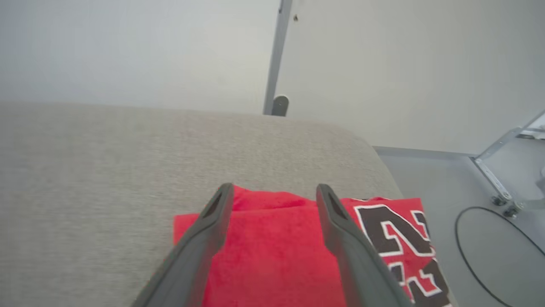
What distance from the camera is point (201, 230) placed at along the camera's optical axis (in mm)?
78

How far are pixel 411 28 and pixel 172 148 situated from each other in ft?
1.607

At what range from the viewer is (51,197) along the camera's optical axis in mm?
183

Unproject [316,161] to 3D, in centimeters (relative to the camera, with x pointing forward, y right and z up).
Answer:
(28.1, 5.8, 1.0)

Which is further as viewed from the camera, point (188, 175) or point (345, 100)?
point (345, 100)

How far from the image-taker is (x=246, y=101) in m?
0.477

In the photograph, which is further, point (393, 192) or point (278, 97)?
point (278, 97)

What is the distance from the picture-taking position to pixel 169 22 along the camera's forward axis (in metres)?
0.354

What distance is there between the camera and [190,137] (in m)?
0.277

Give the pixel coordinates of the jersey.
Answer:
(273, 238)

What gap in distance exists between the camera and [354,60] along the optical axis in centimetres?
43.6

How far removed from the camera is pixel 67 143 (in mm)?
237

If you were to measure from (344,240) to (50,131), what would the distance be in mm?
356

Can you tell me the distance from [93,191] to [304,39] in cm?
40.7

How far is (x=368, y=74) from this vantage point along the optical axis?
18.21 inches

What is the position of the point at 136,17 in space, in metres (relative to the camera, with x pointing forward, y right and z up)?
(0.342, -0.230, 0.254)

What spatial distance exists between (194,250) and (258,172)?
0.179m

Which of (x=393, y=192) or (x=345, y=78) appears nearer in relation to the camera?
(x=393, y=192)
